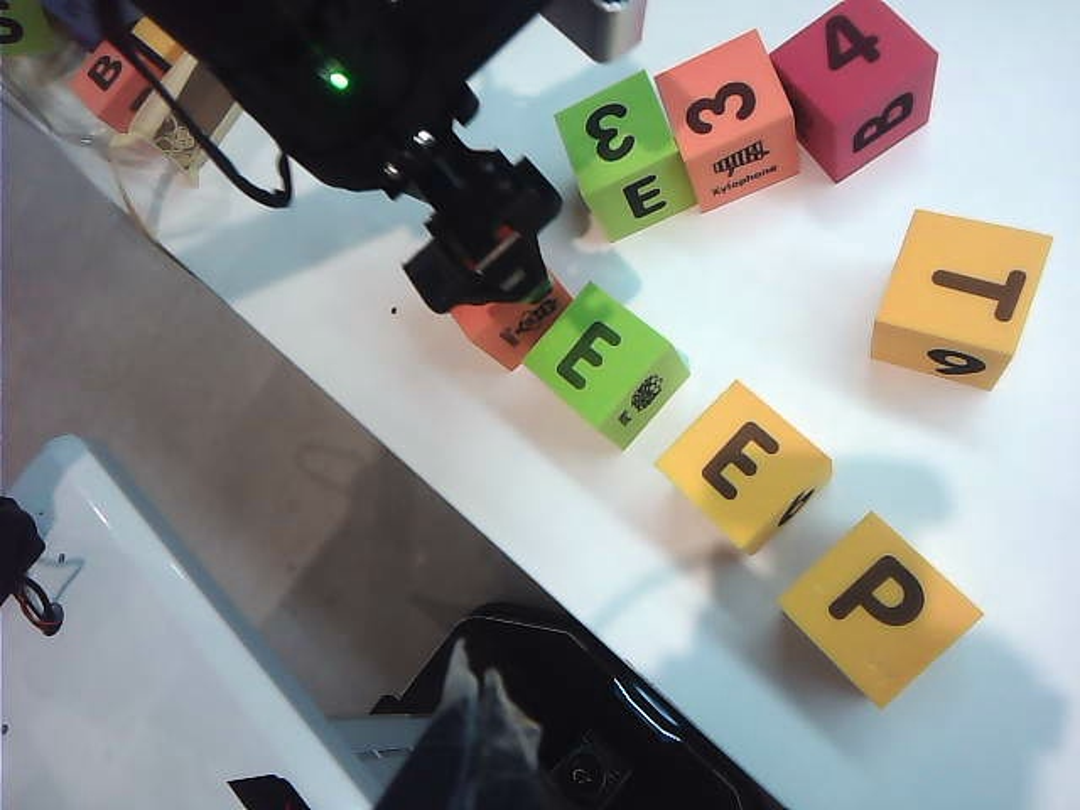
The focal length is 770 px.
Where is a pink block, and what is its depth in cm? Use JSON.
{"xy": [726, 102], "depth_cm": 35.1}
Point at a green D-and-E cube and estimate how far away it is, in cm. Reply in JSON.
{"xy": [601, 358], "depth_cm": 34.1}
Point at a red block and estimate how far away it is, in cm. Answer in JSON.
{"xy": [856, 71], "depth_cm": 33.3}
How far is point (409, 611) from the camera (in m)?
1.237
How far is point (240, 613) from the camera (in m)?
0.461
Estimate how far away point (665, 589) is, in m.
0.356
